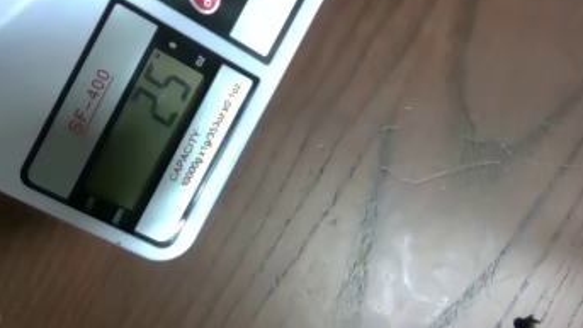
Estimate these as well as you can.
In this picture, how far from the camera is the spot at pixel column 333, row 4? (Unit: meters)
0.211 m
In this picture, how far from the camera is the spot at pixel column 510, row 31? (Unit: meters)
0.228 m
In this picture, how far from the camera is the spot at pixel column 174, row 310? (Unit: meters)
0.207 m
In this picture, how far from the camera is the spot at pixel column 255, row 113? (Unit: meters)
0.193 m
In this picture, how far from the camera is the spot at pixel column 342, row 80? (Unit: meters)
0.214 m
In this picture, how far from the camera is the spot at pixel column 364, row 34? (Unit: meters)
0.215 m
